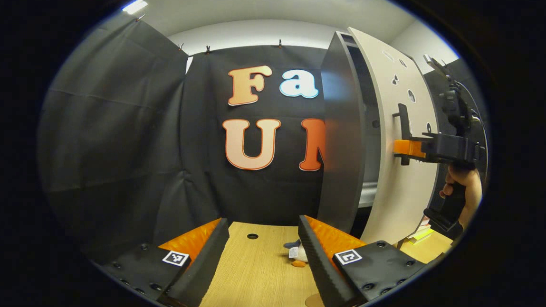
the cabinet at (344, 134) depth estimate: 444 millimetres
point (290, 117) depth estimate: 797 millimetres
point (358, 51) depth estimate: 385 millimetres
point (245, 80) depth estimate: 821 millimetres
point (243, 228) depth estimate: 734 millimetres
